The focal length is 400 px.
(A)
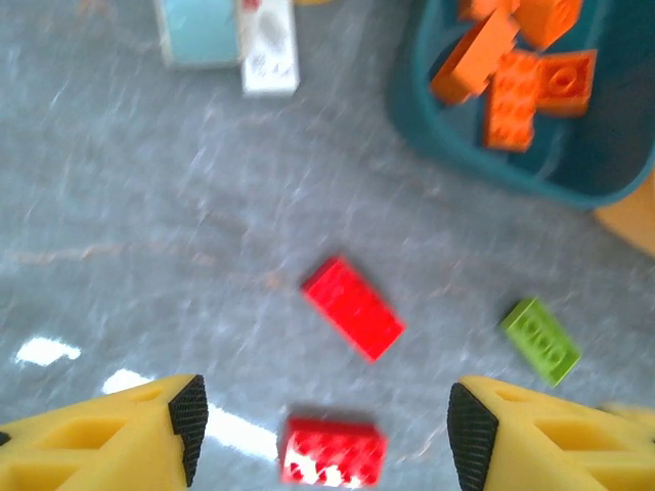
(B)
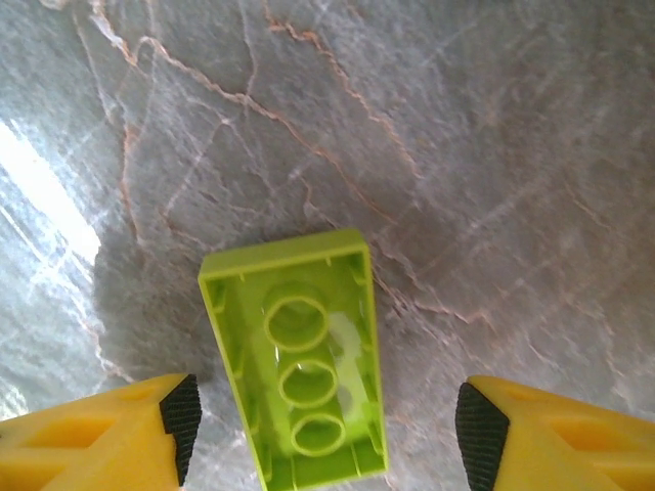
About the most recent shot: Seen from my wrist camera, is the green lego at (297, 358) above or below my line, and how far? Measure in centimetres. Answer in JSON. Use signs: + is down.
{"down_cm": -1.2}
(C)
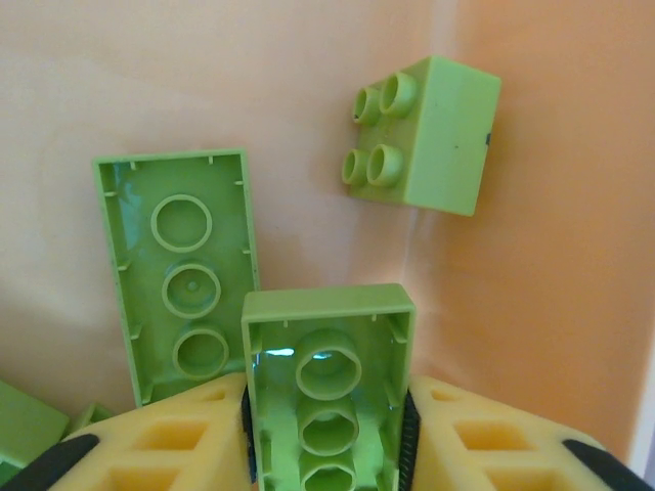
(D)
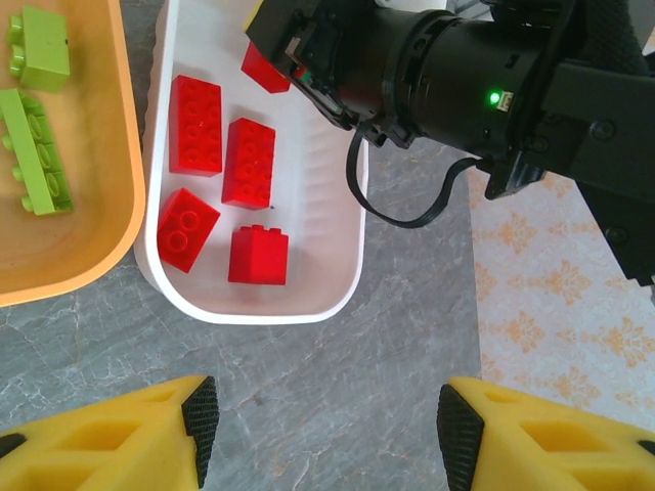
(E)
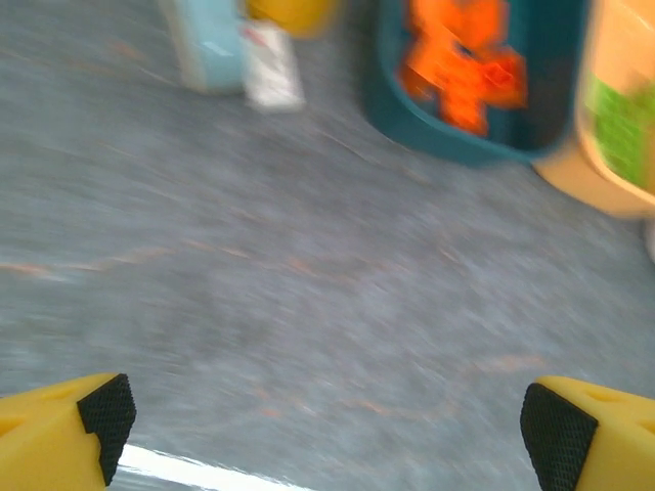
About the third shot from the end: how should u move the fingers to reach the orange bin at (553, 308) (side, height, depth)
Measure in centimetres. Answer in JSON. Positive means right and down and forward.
{"right_cm": 4.9, "down_cm": -2.2, "forward_cm": 0.4}
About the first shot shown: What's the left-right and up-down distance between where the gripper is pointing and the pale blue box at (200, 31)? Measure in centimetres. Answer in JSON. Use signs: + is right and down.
{"right_cm": -6.2, "down_cm": -8.2}
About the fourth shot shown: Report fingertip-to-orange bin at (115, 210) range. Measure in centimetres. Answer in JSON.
{"result_cm": 17.8}
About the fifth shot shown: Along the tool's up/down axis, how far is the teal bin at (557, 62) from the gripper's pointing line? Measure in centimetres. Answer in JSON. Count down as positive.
{"down_cm": -6.6}
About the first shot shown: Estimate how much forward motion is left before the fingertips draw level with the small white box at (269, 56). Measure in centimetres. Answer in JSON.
{"result_cm": 18.0}
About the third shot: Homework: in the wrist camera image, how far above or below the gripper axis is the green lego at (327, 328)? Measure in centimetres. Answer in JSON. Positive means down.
{"down_cm": -2.3}
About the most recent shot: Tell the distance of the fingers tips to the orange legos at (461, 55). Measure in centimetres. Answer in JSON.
{"result_cm": 33.4}
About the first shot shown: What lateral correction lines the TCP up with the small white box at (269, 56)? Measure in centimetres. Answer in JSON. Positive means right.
{"right_cm": -3.4}
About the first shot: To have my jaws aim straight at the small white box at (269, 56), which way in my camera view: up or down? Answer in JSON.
{"result": "up"}
